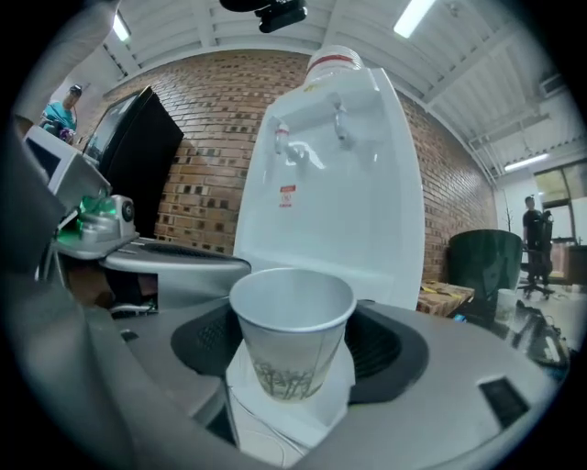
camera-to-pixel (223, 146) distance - 25.4 inches
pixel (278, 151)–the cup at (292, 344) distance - 9.4 inches
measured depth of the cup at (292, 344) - 2.0 inches
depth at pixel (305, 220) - 8.3 inches
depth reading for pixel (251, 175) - 10.1 inches
